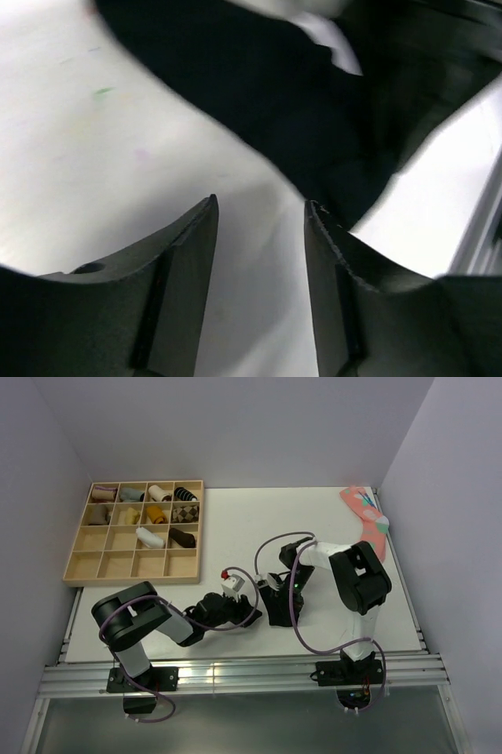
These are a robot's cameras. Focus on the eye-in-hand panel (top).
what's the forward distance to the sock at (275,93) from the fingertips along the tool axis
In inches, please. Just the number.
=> 2.9
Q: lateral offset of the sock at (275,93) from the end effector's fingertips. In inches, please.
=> 0.2 to the right
